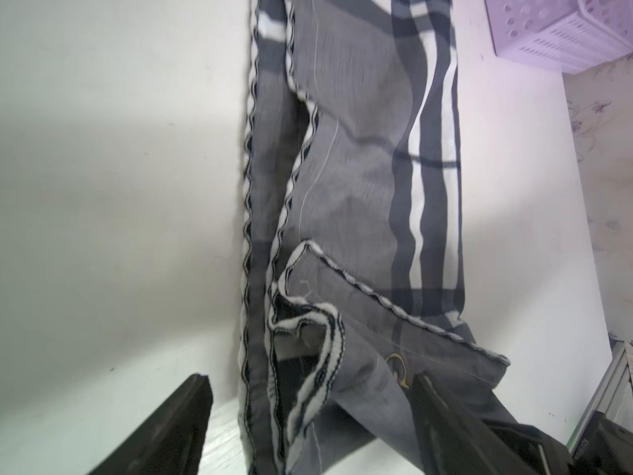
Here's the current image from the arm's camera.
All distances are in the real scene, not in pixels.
(1) So how far is the spot at [15, 16] from the spot at [446, 299]? No need to be exact. Tell me briefly.
Solution: About 12 inches, straight-line.
(2) What's the camera's distance to the spot at [629, 245]? No need to be exact. Tell me briefly.
Solution: Depth: 20 inches.
(3) How far is the spot at [383, 25] from where the picture was taken? No need to be exact. Tell me briefly.
Solution: Its depth is about 9 inches.
(4) which of the spot at [446, 299] and the spot at [387, 276] does the camera see from farther away
Tell me briefly.
Solution: The spot at [446, 299] is the farther one.
